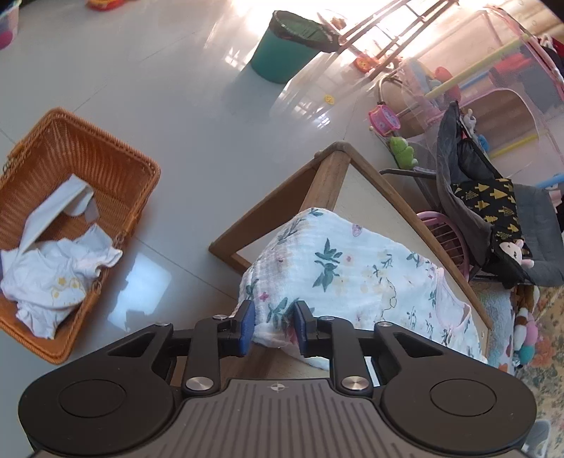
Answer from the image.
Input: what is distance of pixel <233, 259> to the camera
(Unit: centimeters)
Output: 61.1cm
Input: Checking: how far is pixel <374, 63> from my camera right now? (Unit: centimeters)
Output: 139.1cm
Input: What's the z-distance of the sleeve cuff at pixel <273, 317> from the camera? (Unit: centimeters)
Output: 16.0cm
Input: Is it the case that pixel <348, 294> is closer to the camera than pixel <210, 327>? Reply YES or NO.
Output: NO
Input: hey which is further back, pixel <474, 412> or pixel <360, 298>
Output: Pixel <360, 298>
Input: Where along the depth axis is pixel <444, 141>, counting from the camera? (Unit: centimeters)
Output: 70.5cm
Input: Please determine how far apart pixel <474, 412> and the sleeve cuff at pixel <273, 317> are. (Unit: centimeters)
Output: 13.0cm
